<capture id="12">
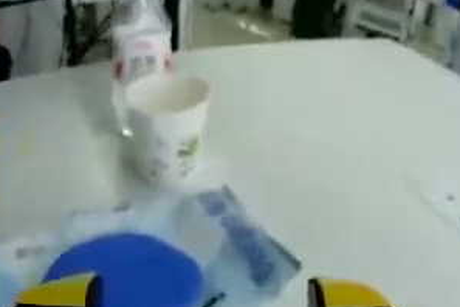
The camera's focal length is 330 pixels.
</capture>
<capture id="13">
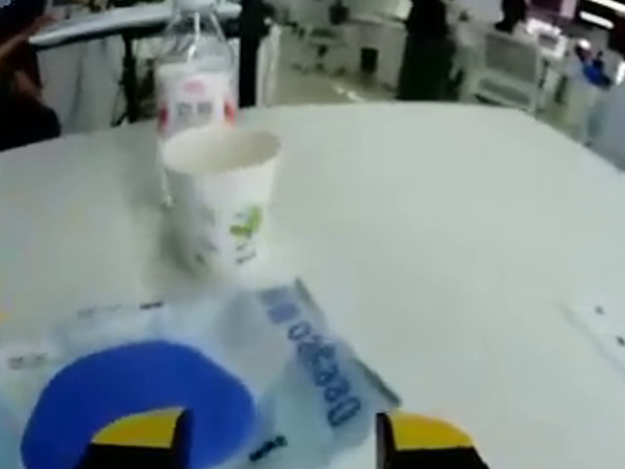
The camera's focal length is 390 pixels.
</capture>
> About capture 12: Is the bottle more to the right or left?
Left.
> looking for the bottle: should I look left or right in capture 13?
Left.
